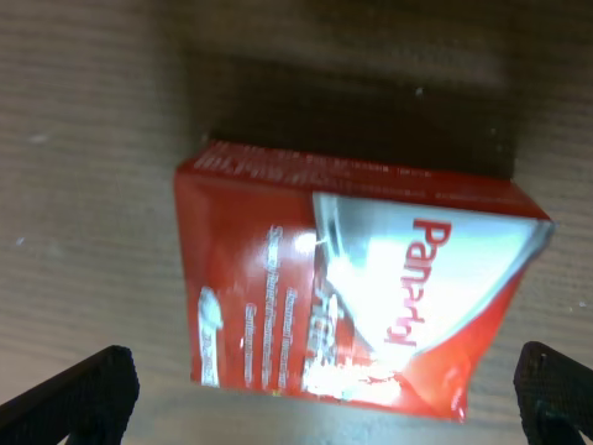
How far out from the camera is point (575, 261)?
0.121 meters

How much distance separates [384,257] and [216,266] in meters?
0.040

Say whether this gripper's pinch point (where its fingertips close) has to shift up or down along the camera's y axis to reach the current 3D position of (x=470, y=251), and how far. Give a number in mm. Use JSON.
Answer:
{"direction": "up", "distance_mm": 28}

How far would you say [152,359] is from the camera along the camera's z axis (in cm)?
16.8

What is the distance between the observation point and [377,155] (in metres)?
0.113

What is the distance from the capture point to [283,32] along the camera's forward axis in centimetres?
10.1

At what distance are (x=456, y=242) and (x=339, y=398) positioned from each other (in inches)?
2.49

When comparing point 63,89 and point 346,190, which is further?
point 63,89

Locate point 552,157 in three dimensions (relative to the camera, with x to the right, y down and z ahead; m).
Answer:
(0.071, -0.018, 0.107)

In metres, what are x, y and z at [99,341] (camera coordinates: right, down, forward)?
(-0.080, 0.049, 0.167)

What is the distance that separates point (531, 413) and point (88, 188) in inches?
5.22

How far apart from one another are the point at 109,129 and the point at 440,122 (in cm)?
9.4

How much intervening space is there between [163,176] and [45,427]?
73mm

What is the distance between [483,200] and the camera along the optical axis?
0.304ft

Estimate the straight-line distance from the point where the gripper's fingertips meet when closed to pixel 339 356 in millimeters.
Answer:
17

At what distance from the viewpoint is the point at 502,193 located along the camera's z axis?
9.9 centimetres

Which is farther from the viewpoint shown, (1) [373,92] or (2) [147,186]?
(2) [147,186]

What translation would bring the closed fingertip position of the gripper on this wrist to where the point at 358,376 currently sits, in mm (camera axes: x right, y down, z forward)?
(14, 10, 18)

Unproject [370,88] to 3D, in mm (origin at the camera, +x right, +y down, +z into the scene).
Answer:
(19, -35, 104)

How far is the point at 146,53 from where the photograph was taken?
0.107m

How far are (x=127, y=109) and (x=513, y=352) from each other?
0.502 ft

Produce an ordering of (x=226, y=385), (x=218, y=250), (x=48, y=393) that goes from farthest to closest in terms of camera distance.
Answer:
(x=226, y=385) > (x=218, y=250) > (x=48, y=393)

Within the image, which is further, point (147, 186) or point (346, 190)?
point (147, 186)

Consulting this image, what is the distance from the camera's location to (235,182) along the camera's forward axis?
89mm

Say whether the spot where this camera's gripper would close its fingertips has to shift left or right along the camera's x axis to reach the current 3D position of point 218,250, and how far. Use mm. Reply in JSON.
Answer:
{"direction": "left", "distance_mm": 22}

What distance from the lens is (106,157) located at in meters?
0.124

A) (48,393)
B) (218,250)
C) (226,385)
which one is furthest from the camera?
(226,385)
